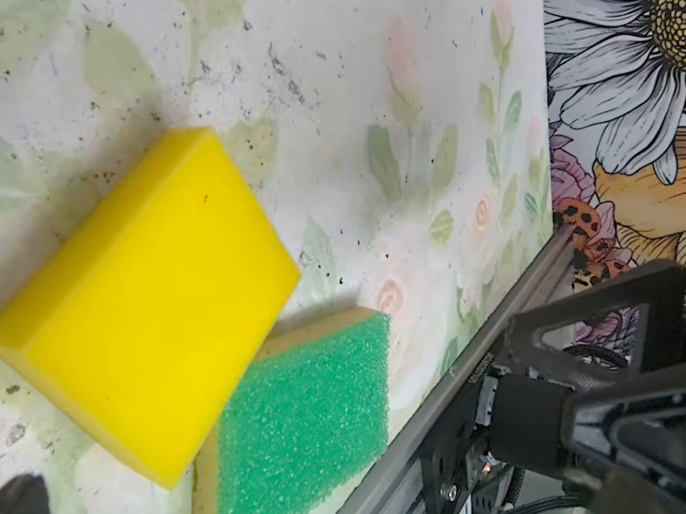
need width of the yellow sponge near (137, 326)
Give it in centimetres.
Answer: That'd be about 8.4 cm.
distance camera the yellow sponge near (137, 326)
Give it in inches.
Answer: I'd say 6.5 in.
